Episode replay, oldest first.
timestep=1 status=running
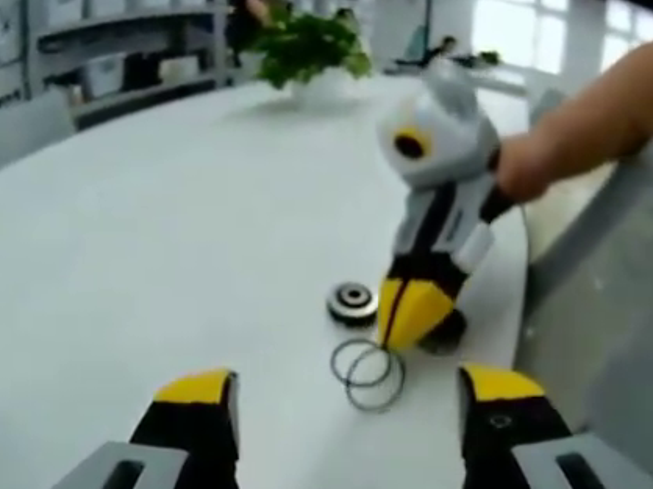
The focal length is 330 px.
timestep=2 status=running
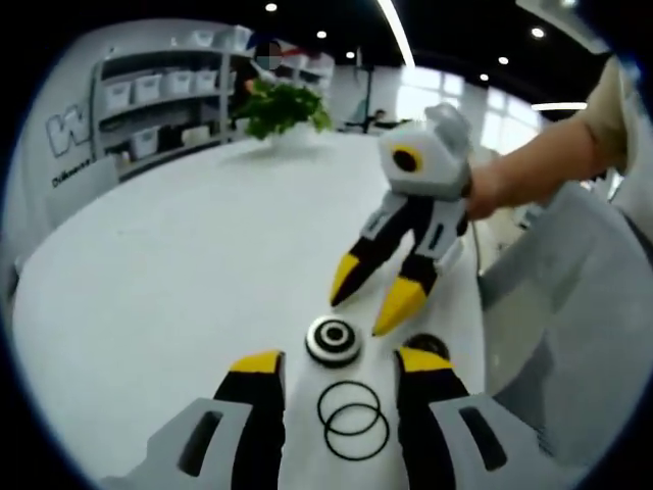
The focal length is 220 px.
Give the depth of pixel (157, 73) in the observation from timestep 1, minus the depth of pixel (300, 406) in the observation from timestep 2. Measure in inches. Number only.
70.8
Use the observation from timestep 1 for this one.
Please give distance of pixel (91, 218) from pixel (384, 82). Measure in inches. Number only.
56.5
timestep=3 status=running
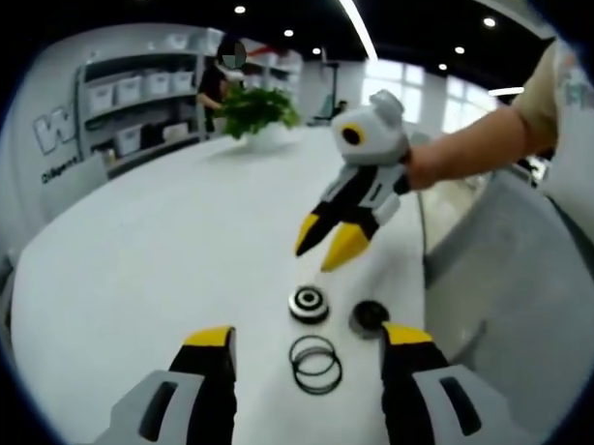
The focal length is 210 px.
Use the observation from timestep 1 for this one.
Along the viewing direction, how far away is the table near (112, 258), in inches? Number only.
13.0
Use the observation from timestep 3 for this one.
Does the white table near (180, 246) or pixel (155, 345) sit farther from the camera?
white table near (180, 246)
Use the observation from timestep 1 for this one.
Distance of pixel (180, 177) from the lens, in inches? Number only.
19.9
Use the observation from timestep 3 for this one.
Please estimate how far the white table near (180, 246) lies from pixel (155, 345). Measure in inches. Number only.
7.0
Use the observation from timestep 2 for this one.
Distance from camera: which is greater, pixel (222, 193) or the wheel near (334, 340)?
pixel (222, 193)
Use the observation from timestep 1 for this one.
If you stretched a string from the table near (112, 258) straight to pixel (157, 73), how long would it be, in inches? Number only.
88.0
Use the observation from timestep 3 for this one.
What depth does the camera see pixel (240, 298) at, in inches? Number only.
8.8
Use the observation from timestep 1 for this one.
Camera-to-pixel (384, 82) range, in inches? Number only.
57.1
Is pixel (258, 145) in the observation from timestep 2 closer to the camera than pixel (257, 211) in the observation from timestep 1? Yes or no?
no
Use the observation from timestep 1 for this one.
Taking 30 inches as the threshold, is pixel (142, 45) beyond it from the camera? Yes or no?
yes
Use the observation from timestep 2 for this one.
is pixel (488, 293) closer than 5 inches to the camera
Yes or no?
no
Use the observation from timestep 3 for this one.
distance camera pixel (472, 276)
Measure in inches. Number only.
7.3
